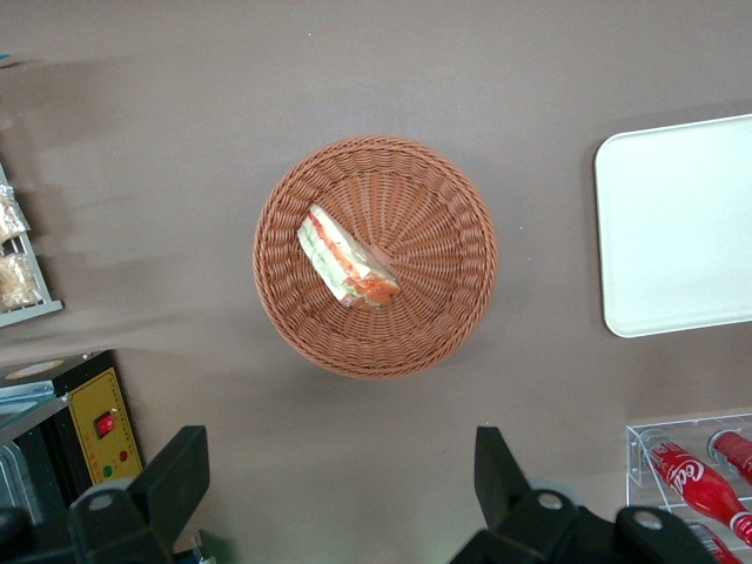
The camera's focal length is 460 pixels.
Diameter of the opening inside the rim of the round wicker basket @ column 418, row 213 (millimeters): 274 mm
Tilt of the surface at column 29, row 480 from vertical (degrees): 47°
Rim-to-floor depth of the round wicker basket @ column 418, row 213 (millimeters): 42 mm
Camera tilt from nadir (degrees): 9°
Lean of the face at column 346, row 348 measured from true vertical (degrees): 35°
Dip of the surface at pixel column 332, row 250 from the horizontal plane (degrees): 48°
